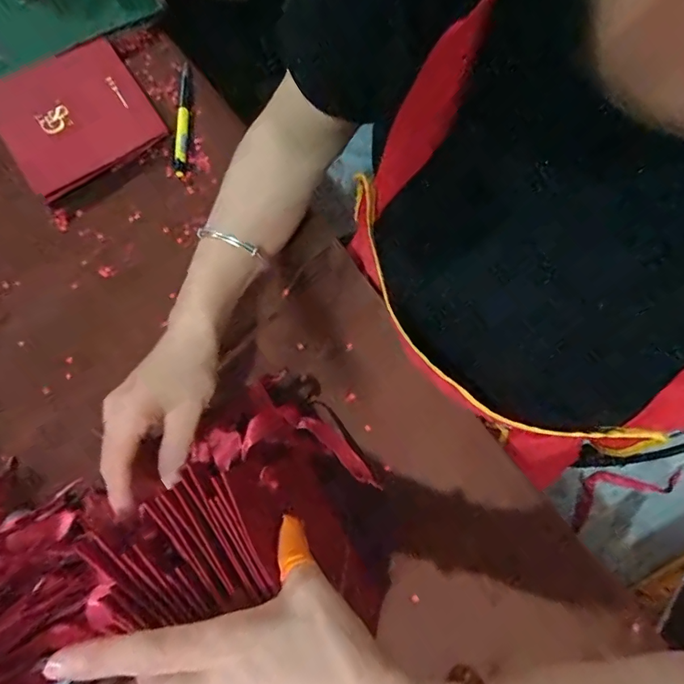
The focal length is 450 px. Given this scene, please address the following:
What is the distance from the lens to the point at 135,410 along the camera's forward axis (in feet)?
0.962

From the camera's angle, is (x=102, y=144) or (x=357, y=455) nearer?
(x=357, y=455)

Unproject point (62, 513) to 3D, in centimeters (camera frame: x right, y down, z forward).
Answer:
(-22.2, 13.6, 36.0)

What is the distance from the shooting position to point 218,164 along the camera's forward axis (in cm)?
45.6

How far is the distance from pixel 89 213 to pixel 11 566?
1.020 ft

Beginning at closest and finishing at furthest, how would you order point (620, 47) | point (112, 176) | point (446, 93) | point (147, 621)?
point (620, 47) → point (446, 93) → point (147, 621) → point (112, 176)

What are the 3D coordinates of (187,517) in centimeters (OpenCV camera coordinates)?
(-8.8, 10.0, 25.7)

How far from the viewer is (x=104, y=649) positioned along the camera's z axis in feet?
0.654

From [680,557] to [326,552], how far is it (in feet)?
2.665

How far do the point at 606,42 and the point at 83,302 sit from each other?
17.33 inches

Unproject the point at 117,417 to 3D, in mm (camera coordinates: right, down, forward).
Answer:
(-145, 48, 292)

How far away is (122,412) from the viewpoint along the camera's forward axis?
292 mm

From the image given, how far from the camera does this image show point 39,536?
34.4cm

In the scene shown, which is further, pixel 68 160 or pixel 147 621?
pixel 68 160

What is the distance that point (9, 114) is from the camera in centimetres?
45.8

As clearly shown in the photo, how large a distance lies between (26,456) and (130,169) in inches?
11.30

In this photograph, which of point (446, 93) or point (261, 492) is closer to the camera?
point (446, 93)

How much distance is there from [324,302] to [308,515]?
0.602ft

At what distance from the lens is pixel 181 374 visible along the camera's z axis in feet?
1.008

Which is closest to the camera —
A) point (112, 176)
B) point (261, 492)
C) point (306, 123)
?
point (306, 123)

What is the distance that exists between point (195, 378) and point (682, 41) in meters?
0.289

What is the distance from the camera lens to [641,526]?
863 millimetres

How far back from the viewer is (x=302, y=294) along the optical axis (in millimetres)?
418
